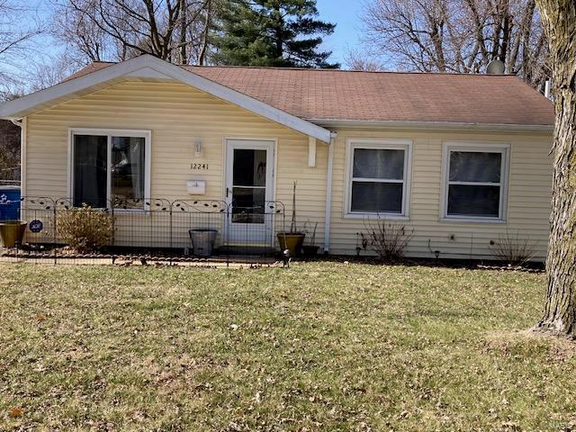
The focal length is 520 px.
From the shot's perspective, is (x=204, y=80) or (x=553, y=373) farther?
(x=204, y=80)

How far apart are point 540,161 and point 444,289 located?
4.12 meters

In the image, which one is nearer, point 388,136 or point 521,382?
point 521,382

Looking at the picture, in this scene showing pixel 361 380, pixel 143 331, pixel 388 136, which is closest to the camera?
pixel 361 380

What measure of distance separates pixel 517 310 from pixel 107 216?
6.99 metres

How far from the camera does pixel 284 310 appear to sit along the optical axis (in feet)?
19.6

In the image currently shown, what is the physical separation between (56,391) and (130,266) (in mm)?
4690

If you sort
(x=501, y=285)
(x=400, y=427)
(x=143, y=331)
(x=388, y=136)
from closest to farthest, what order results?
(x=400, y=427) → (x=143, y=331) → (x=501, y=285) → (x=388, y=136)

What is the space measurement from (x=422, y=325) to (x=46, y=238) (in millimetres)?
7598

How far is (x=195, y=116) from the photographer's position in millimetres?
9867

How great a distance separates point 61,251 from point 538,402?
8179 mm

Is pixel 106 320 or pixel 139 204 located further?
pixel 139 204

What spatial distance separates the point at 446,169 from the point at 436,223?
1.05 meters

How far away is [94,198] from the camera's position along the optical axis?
396 inches

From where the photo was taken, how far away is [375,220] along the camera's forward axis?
10062 millimetres

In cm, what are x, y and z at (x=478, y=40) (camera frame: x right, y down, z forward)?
(863, -794, 2362)

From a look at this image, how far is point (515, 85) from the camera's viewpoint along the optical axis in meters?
12.3

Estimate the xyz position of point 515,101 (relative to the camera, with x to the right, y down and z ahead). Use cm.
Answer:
(481, -243, 1102)

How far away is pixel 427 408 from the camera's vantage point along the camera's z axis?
144 inches

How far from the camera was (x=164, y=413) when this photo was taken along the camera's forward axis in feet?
11.4

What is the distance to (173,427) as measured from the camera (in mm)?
3316

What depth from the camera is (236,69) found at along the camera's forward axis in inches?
516

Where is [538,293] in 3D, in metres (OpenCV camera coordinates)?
(3.53, 1.10, 7.34)
